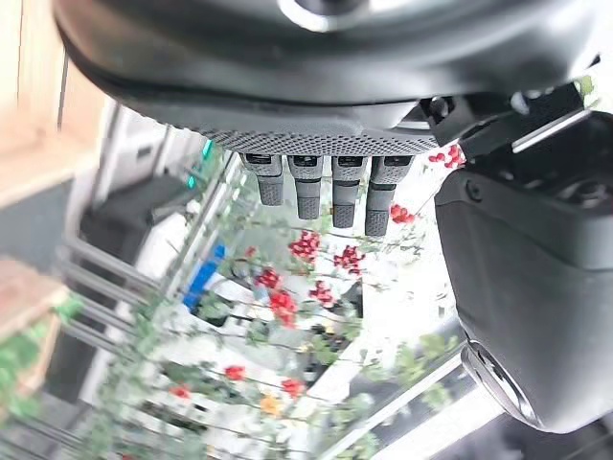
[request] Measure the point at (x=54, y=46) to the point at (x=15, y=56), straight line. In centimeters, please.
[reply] ~5.7 centimetres
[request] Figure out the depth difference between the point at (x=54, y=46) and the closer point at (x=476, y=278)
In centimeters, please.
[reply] ~28.6 centimetres
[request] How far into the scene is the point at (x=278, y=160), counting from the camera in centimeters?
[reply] ~14.8 centimetres
